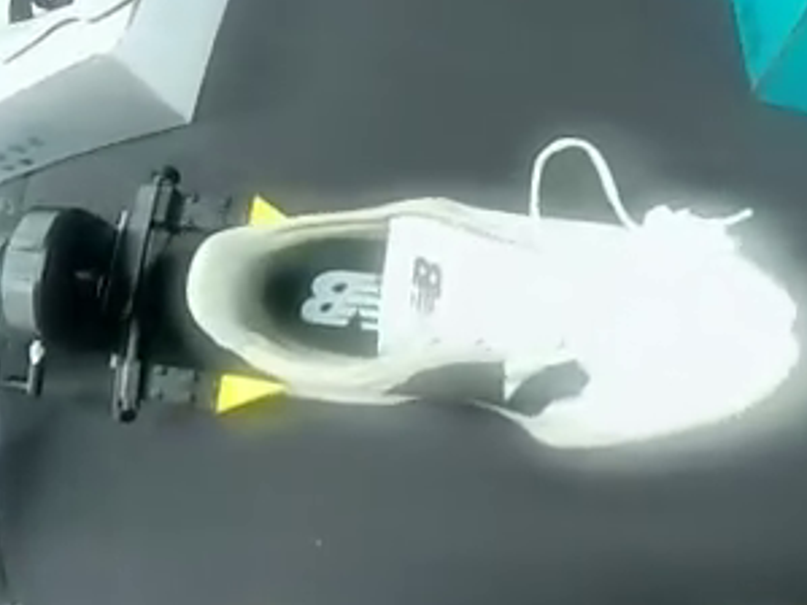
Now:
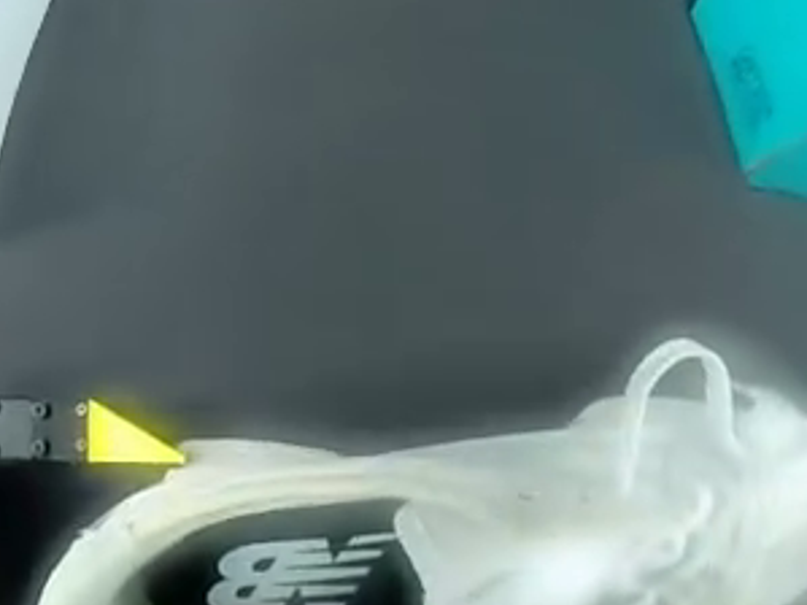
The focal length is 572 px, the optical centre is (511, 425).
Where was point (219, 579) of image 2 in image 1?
[311, 296]
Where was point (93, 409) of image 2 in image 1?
[256, 201]
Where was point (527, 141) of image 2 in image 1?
[571, 65]
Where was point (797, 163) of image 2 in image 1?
[789, 78]
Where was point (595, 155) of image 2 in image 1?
[623, 75]
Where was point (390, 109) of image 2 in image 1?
[475, 45]
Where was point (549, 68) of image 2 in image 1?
[595, 16]
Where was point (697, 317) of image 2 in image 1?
[695, 190]
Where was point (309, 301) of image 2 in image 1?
[407, 160]
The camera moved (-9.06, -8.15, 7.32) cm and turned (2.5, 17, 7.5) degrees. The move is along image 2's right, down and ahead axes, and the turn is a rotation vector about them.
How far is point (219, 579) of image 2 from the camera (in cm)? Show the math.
Same point in image 1: (311, 296)
Lens distortion: too large to triangulate
Depth ≈ 15.2 cm
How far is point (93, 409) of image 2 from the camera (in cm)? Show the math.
Same point in image 1: (256, 201)
Lens distortion: too large to triangulate
Depth ≈ 14.7 cm
